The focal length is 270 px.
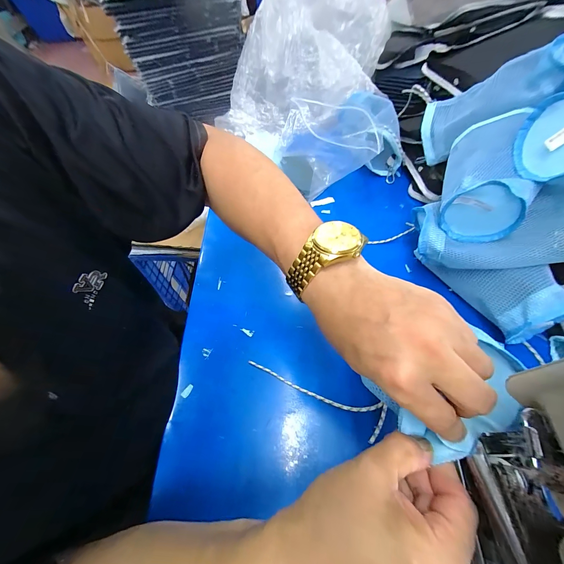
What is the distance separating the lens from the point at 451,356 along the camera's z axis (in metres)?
0.15

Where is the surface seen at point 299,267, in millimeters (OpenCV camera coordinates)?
(13, -11, 208)

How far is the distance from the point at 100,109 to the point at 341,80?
2.193 ft

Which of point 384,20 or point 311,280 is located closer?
point 311,280

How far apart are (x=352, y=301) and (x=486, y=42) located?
2.510ft

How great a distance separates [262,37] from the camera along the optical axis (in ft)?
2.27

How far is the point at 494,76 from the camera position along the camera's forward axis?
444 millimetres

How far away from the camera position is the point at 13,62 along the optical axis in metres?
0.17

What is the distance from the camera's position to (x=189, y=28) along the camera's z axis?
0.69 m

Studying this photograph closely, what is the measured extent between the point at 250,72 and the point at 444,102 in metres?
0.49

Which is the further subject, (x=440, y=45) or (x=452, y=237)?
(x=440, y=45)

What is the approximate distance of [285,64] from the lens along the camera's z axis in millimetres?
666

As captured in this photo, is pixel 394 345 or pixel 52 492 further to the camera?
pixel 52 492

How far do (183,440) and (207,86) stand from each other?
36.37 inches

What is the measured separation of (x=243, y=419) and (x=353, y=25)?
3.034ft

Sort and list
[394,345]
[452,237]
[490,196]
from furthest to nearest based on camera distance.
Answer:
[452,237]
[490,196]
[394,345]

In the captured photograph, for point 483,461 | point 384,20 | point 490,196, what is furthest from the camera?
point 384,20

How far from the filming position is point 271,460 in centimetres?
33.3

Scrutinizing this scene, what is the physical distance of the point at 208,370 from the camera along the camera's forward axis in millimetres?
403

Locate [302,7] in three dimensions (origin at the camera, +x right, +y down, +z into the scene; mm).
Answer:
(47, -636, 620)

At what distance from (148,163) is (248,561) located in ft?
1.00

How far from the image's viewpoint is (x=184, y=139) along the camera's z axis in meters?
0.26

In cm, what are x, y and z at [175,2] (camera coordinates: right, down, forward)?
(-25.3, -66.5, 63.7)
